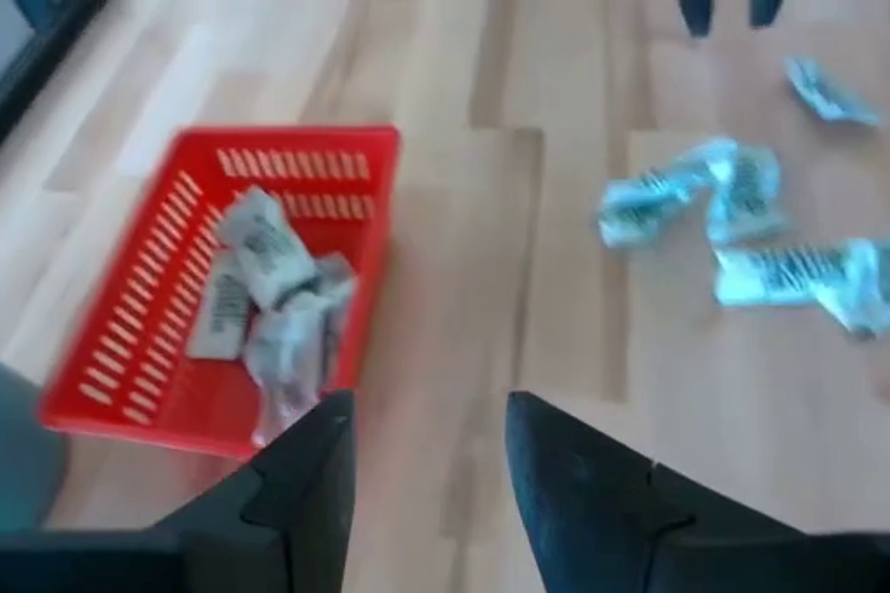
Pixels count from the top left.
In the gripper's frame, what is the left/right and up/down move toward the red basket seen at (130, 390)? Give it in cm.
left: 11.8cm / down: 5.6cm
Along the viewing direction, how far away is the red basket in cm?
about 24.1cm
